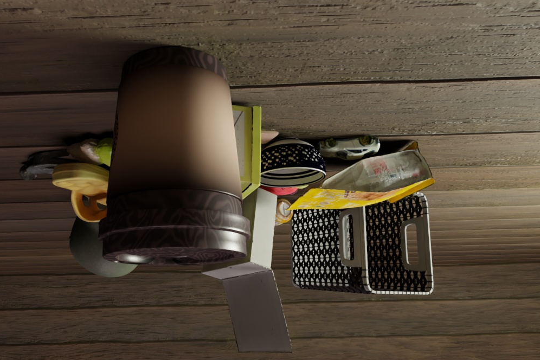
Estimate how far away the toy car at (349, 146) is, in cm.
85.3
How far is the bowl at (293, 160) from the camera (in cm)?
84.5
